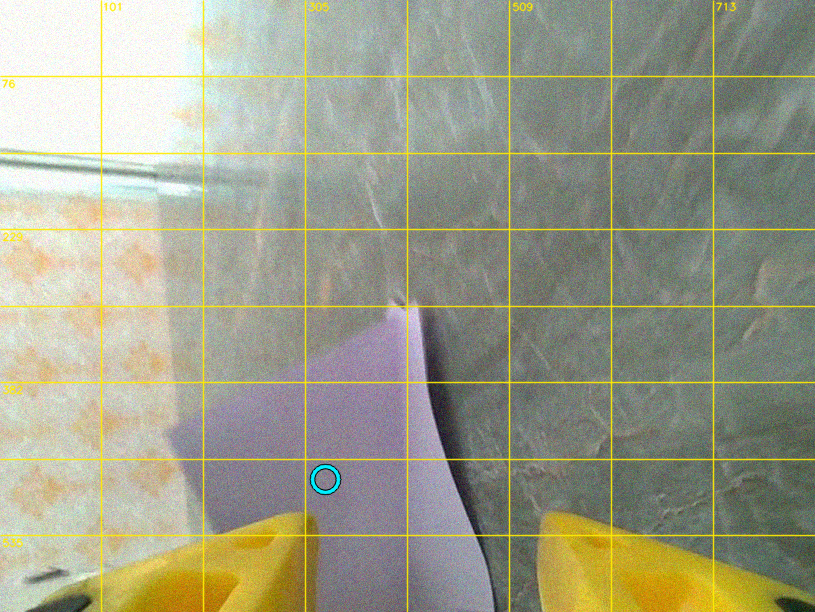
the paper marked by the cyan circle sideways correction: left: 0.03 metres
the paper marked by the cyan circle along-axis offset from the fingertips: 0.06 metres
